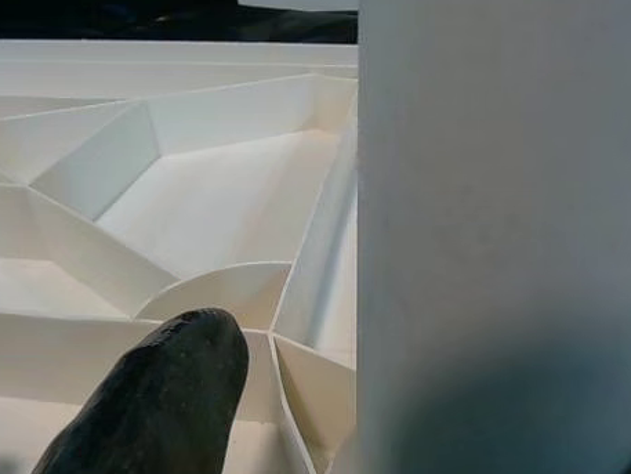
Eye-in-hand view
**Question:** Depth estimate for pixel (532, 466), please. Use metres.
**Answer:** Roughly 0.057 m

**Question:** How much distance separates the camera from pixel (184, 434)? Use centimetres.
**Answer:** Roughly 7.1 cm

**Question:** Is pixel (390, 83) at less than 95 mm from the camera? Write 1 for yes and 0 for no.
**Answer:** 1

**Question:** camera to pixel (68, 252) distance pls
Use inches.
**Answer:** Roughly 8.6 in

